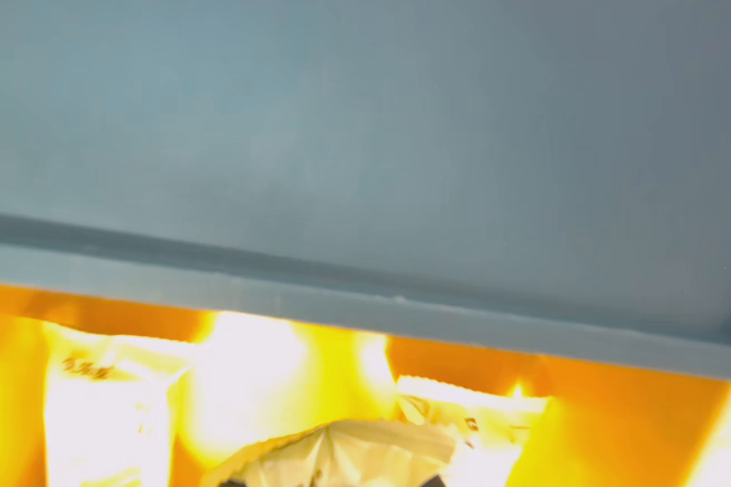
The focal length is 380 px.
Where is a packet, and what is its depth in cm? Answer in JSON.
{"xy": [112, 376], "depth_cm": 12.6}
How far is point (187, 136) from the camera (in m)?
0.06
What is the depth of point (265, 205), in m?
0.07
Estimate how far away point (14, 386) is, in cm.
11.4
